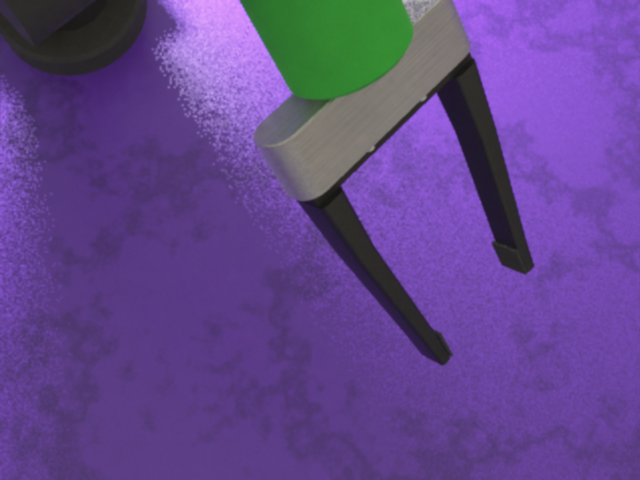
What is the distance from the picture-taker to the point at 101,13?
0.904 metres

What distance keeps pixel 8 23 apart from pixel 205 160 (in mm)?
215

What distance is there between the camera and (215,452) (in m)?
0.841

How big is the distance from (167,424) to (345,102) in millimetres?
506

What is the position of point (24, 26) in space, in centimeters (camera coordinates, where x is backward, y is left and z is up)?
(-81.6, 24.0, 17.4)

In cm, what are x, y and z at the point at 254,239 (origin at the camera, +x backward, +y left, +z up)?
(-88.8, 5.8, 0.0)

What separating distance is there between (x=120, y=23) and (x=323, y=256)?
0.278m

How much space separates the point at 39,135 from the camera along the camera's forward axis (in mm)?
911

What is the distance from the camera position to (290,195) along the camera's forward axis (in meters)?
0.421

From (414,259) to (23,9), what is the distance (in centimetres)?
38.8

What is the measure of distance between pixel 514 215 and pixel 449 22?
113mm

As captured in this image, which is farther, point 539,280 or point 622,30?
point 622,30

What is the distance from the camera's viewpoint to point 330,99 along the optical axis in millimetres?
404

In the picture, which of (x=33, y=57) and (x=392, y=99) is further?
(x=33, y=57)

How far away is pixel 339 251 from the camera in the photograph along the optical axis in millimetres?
450

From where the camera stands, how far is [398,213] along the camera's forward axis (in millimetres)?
894

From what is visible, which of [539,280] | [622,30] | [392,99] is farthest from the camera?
[622,30]

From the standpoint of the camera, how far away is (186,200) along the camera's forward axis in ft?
2.941

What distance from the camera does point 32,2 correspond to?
0.807 meters

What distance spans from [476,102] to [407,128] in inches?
18.12

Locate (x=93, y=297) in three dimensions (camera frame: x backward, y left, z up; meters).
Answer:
(-0.874, 0.197, -0.050)

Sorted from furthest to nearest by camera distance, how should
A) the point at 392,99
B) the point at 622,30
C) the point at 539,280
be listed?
the point at 622,30 > the point at 539,280 > the point at 392,99
